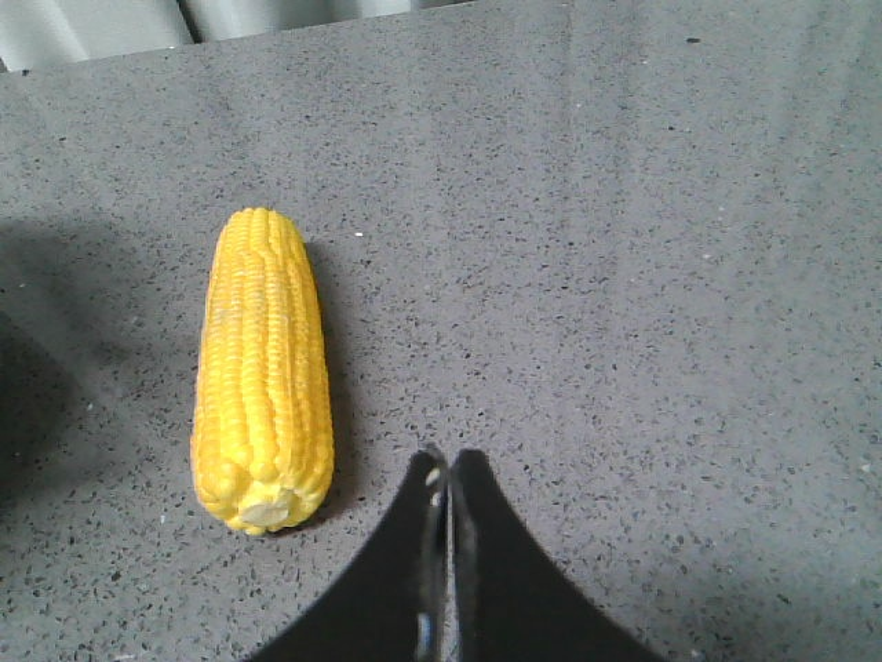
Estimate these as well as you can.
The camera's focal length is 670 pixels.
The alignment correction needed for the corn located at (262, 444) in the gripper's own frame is 6 cm left and 5 cm down.
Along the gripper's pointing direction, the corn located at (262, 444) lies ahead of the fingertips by 10 cm.
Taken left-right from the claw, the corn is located 6 cm left.
